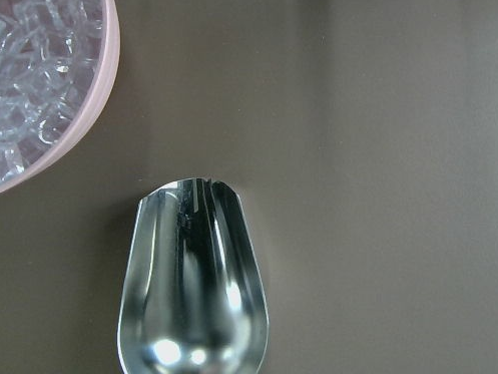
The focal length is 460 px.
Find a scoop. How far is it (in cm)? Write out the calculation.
Location: (193, 318)
Edge pixels: (125, 276), (259, 276)
Apparent size = 259 - 125 = 134 px
True size: about 8.8 cm
Distance = focal length * true size / apparent size = 460 * 8.8 / 134 = 30.2 cm
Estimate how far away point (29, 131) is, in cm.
27.6
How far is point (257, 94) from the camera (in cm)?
34.6
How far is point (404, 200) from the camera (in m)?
0.343
